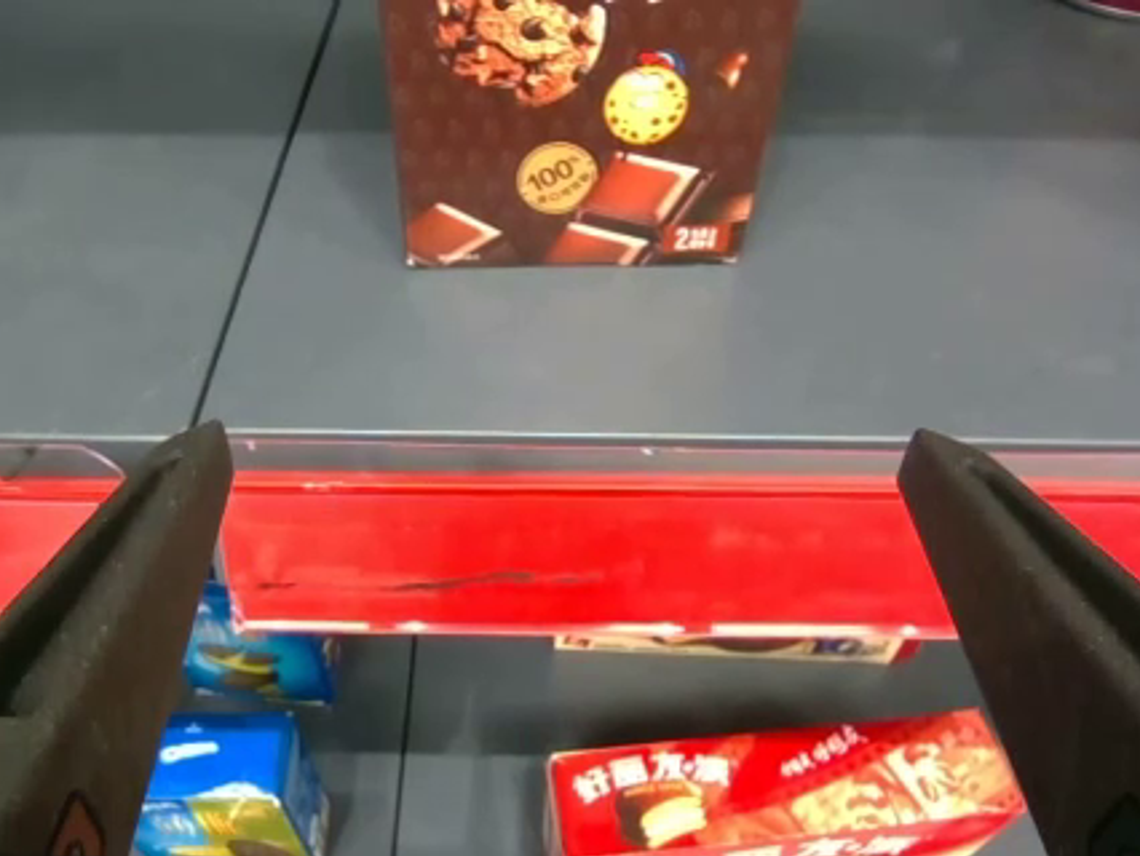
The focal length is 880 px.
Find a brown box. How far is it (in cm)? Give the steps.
Position in the image: (579, 135)
Endpoints: (394, 133), (772, 133)
Span in pixels = 772 - 394 = 378 px
Physical span: about 8.8 cm
Distance from the camera = focal length * physical span / span in pixels = 880 * 8.8 / 378 = 20.5 cm
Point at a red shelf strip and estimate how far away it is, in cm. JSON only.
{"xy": [568, 547], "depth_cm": 19.3}
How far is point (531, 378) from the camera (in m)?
0.206
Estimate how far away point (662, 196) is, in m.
0.216
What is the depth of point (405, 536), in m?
0.194
